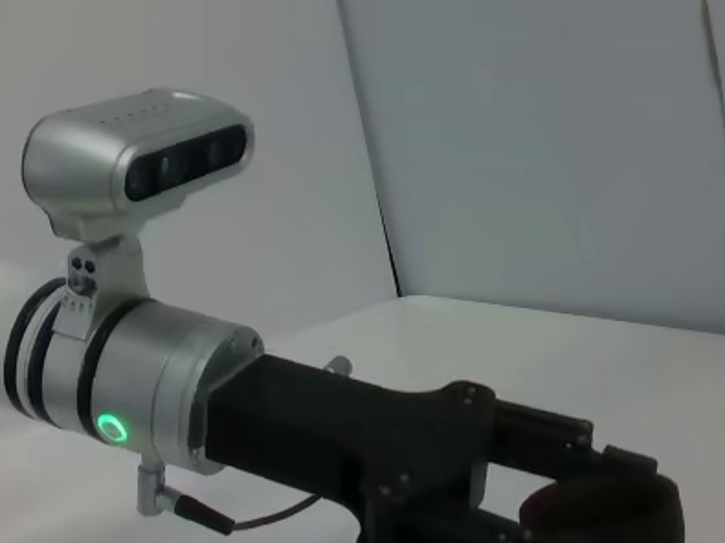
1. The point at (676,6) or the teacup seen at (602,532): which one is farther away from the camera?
The point at (676,6)
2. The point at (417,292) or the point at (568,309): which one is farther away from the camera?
The point at (417,292)
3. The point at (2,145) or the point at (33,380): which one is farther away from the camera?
The point at (2,145)
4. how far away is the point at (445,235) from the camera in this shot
94.2cm
